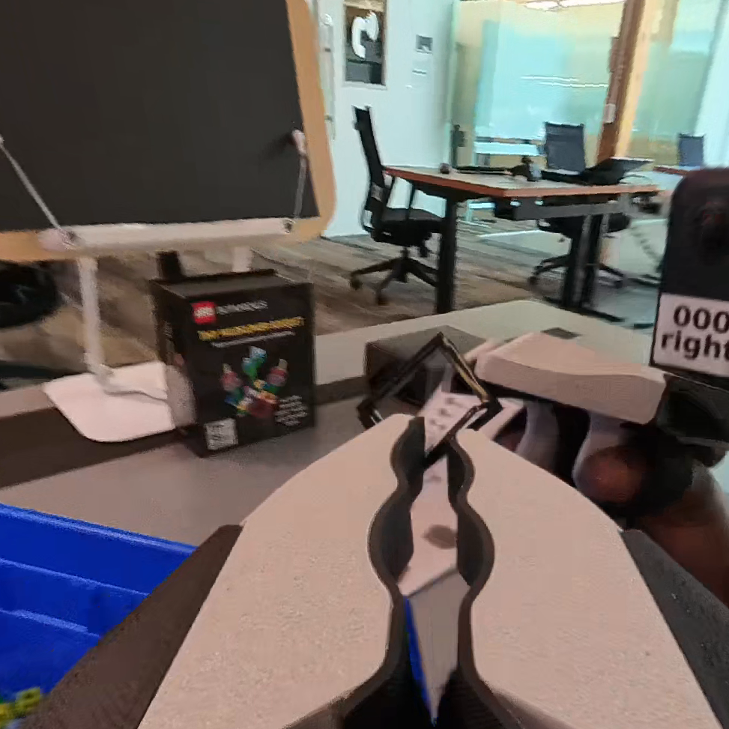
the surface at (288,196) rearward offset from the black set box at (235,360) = 0.123 m
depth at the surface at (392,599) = 0.077 m
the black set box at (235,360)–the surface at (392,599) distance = 0.446 m
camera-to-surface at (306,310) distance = 0.537 m
